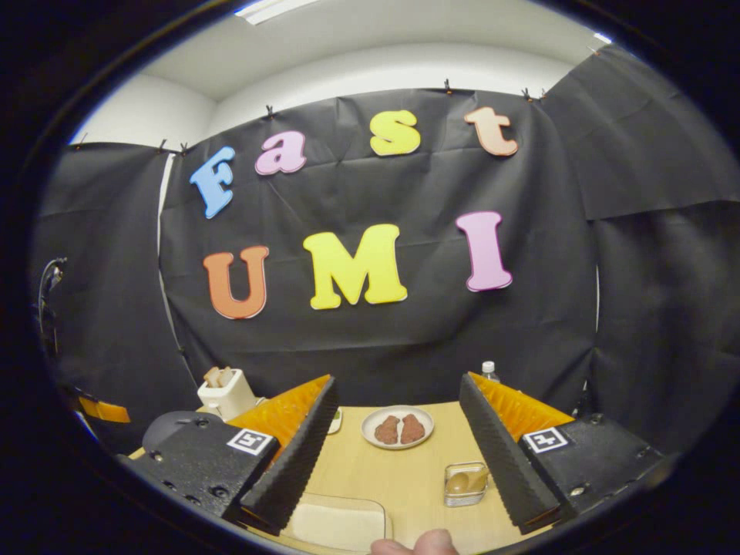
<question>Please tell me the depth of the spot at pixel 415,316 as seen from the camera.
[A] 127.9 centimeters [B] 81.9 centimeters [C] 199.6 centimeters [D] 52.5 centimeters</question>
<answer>[B] 81.9 centimeters</answer>
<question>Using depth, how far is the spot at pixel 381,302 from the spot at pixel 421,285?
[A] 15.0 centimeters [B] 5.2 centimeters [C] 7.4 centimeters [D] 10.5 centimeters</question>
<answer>[A] 15.0 centimeters</answer>
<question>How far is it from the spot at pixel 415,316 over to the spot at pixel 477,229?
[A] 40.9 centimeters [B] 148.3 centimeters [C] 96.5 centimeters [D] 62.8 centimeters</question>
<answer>[A] 40.9 centimeters</answer>
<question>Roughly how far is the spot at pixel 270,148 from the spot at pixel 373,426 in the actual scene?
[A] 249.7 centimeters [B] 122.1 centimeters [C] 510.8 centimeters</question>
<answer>[B] 122.1 centimeters</answer>
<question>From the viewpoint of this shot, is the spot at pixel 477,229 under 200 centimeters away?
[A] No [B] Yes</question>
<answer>[B] Yes</answer>
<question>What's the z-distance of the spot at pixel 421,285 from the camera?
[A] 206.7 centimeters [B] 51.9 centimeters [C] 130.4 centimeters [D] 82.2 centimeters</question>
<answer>[D] 82.2 centimeters</answer>
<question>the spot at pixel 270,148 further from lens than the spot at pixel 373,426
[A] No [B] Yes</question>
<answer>[B] Yes</answer>
